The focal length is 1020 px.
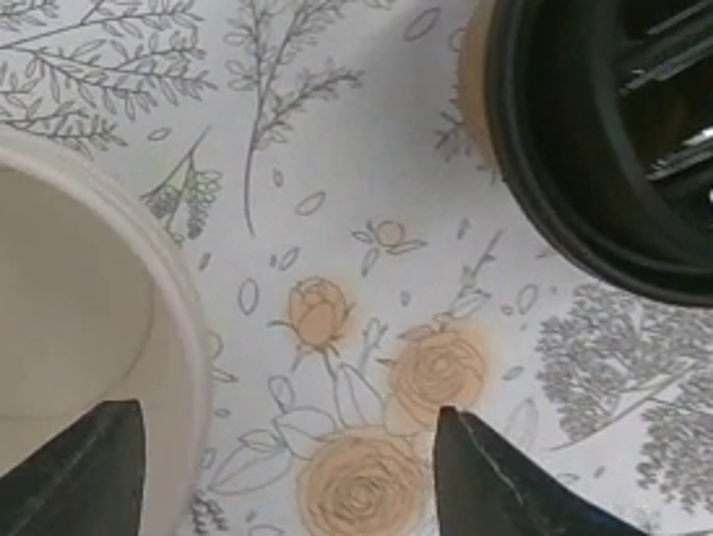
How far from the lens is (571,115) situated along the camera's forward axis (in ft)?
0.584

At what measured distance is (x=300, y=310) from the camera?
285mm

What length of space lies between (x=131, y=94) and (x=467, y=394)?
126 mm

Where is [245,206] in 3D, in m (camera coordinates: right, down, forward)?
(-0.030, -0.016, 0.277)

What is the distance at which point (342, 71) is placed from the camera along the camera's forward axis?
275mm

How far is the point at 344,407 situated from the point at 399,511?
0.120 feet

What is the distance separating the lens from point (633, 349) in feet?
0.988

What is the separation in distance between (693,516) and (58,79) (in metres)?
0.225

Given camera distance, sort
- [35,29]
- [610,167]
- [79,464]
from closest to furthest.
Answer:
[79,464]
[610,167]
[35,29]

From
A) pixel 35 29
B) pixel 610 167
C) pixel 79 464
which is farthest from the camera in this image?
pixel 35 29

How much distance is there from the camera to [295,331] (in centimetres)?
28.6

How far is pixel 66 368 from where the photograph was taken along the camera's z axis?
0.858 ft

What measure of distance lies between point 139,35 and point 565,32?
0.129 meters

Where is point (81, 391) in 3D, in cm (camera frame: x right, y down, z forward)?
(-7.1, 3.2, 25.9)

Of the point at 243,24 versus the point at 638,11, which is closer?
the point at 638,11

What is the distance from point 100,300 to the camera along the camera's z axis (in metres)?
0.262

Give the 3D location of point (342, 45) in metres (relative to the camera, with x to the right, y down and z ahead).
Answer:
(-0.004, -0.059, 0.273)

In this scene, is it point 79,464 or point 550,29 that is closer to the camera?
point 79,464

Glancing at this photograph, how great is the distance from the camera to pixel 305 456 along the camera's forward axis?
0.293 meters

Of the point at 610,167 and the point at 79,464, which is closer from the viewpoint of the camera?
the point at 79,464

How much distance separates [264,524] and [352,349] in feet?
0.190

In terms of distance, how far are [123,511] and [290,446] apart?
16.3 centimetres

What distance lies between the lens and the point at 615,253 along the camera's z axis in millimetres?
193
